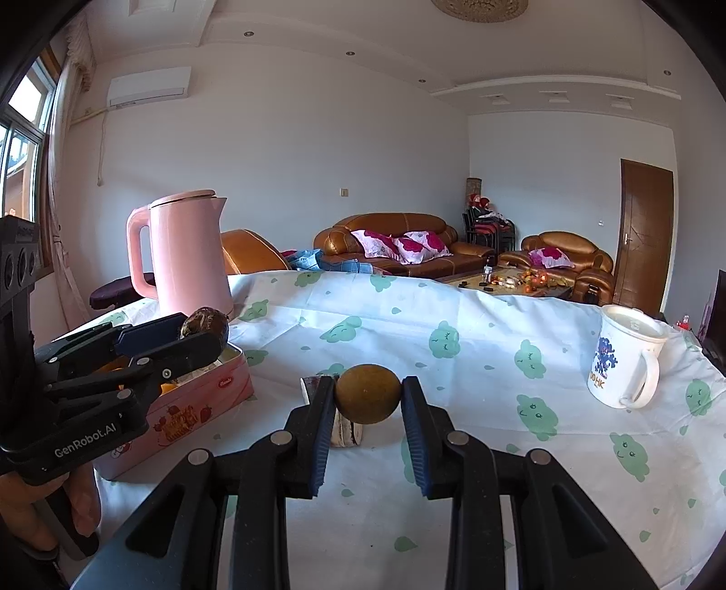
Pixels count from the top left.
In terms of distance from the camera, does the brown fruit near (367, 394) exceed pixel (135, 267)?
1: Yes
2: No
2
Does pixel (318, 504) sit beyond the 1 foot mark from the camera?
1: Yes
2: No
2
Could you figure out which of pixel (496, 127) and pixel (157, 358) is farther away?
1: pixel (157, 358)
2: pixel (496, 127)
2
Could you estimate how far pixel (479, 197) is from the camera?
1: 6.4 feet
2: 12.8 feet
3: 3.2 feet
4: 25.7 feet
2
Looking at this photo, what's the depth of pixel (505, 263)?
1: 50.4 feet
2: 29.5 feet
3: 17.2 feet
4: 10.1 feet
4
